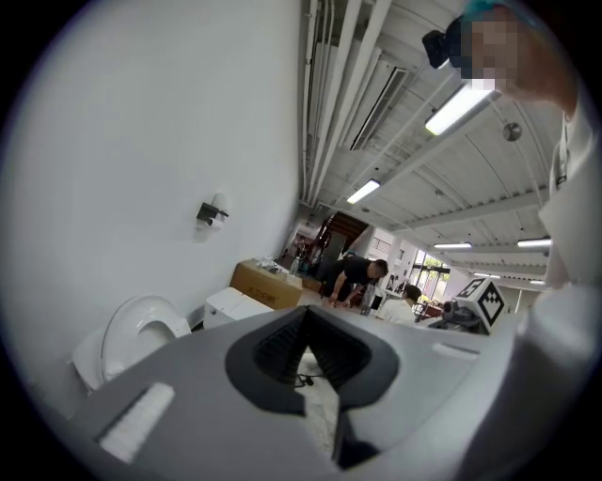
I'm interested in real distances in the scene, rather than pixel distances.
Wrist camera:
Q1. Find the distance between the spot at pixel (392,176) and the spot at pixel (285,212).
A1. 2.14 m

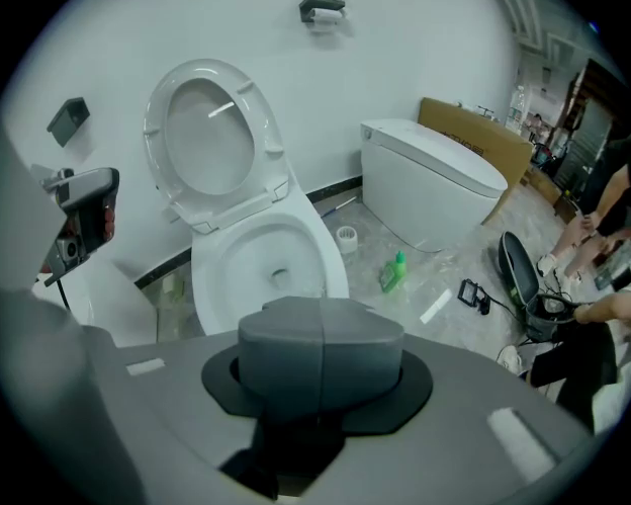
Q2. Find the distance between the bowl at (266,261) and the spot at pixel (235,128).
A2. 0.44 m

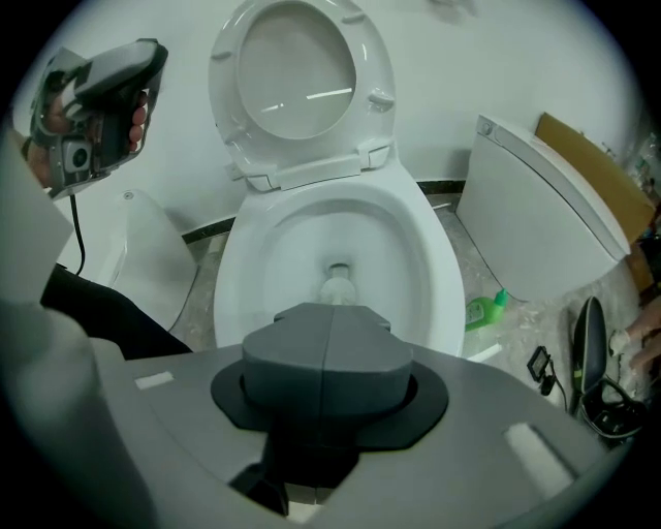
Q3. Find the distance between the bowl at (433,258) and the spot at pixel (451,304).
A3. 0.06 m

